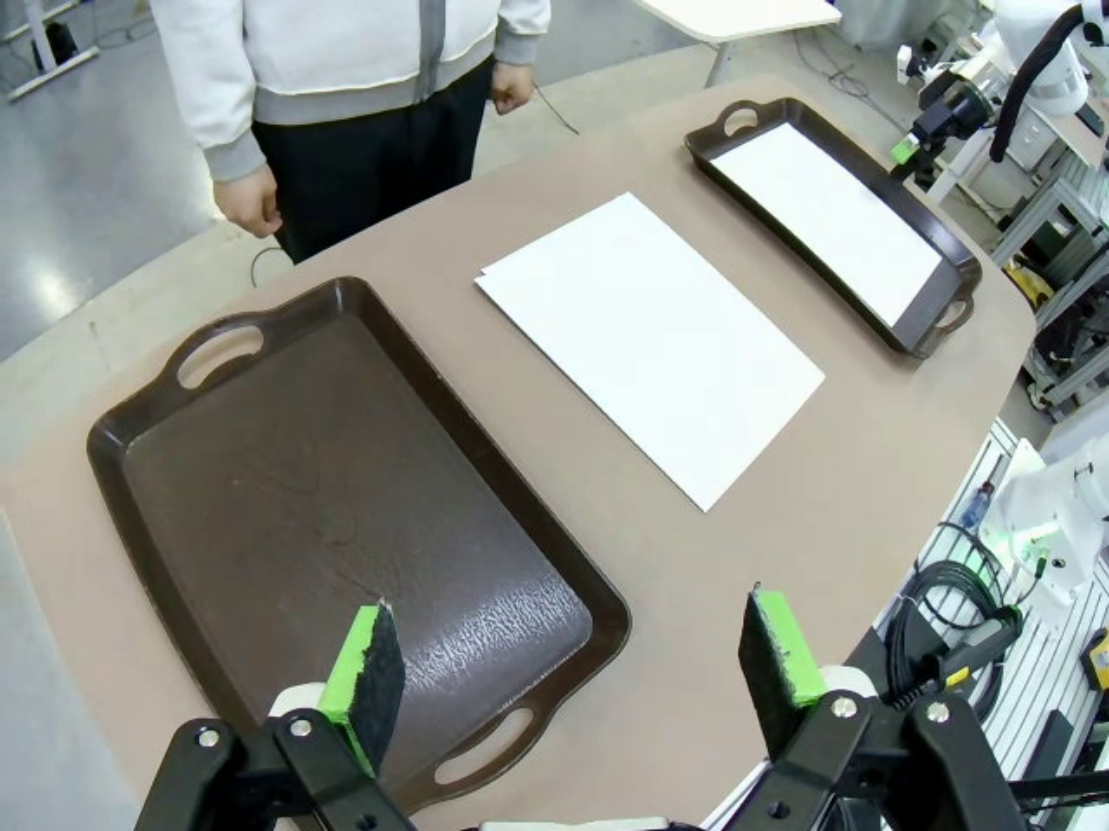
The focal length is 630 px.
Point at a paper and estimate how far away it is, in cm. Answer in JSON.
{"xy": [621, 303], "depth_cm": 59.6}
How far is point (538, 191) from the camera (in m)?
0.65
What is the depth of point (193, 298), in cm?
148.0
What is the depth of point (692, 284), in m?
0.63
